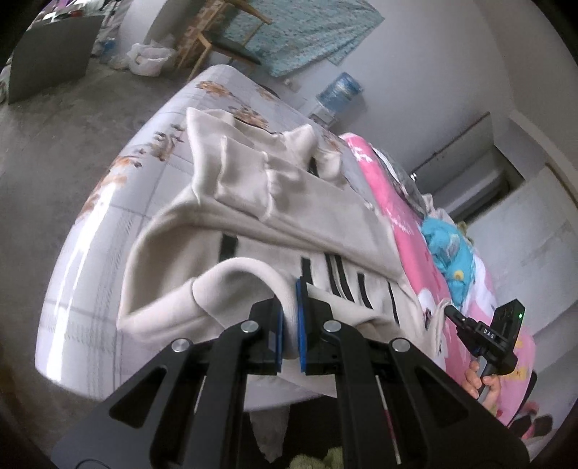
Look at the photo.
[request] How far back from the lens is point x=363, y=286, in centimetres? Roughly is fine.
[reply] about 34 centimetres
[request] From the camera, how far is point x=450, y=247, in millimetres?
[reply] about 786 millimetres
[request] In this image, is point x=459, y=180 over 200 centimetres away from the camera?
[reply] yes
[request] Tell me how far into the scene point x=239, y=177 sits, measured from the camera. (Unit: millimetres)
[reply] about 256 millimetres
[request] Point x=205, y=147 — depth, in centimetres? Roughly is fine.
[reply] about 24 centimetres
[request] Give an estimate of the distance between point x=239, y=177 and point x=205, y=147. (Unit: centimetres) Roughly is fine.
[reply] about 6 centimetres
